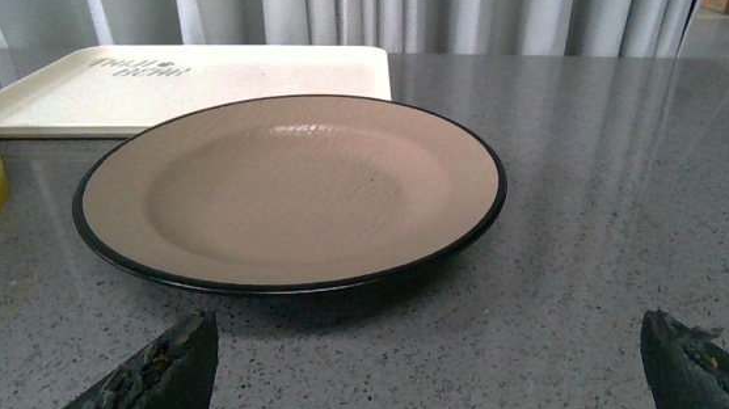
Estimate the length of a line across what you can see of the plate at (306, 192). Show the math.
Physical size ≈ 21.2 cm
Opposite edges: (75, 194), (505, 194)
Size in the image = 505 − 75 = 430 px
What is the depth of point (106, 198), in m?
0.261
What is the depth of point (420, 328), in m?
0.246
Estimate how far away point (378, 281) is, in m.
0.208
